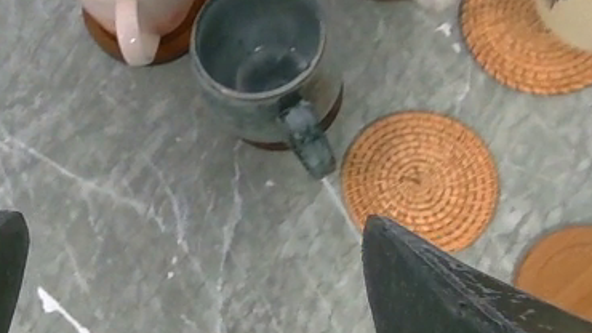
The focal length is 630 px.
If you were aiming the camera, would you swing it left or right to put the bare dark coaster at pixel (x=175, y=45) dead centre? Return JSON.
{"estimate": "left"}
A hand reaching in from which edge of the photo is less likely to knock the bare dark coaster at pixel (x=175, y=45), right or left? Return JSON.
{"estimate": "right"}
